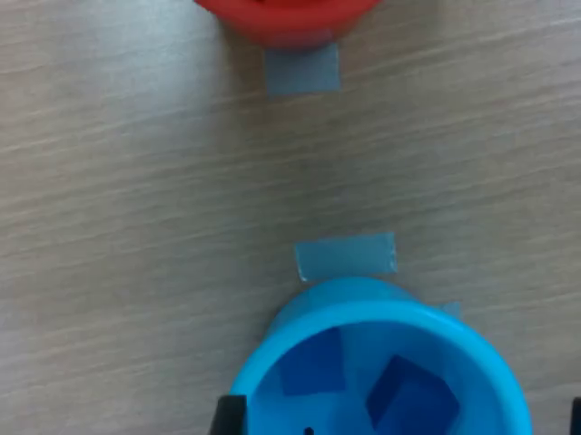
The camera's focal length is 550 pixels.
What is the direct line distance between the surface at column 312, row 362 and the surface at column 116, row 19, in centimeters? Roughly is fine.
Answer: 17
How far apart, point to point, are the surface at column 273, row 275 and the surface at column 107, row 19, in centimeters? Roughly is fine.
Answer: 13
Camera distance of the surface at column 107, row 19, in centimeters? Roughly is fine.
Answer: 24
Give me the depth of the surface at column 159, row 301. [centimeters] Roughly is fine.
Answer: 25
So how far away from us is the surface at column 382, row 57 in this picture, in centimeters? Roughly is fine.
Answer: 24
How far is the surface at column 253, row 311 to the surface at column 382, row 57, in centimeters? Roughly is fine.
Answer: 12
